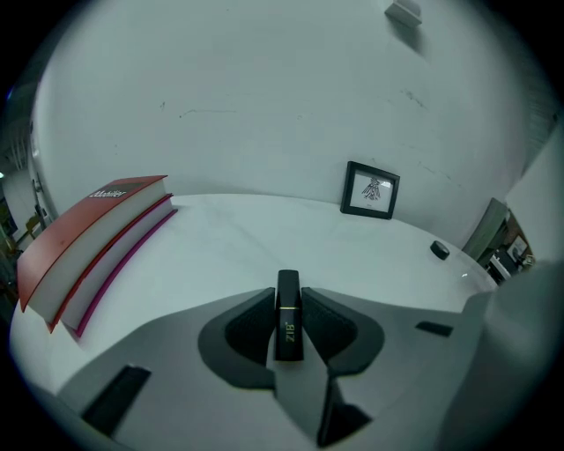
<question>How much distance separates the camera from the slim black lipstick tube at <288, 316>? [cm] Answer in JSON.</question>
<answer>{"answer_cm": 10.0}</answer>
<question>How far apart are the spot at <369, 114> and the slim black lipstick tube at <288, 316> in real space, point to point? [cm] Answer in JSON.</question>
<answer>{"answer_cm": 37.4}</answer>
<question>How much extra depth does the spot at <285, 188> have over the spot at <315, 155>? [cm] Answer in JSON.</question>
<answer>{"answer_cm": 4.2}</answer>
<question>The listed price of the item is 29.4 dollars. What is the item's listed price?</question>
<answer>29.4 dollars</answer>
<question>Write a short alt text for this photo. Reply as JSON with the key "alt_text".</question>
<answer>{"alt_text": "Wide-angle view of a gripper holding a slim black tube over a white table, with books on the left and a small black picture frame at the back"}</answer>
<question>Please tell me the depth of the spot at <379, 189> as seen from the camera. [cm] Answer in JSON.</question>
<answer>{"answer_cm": 27.6}</answer>
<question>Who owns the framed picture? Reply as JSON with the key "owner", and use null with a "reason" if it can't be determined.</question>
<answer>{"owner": null, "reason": "The photo doesn't show who owns the framed picture."}</answer>
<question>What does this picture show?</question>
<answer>A gripper's dark fingers hold a slim black tube above a white table that has thick books on the left and a small black-framed picture near the wall.</answer>
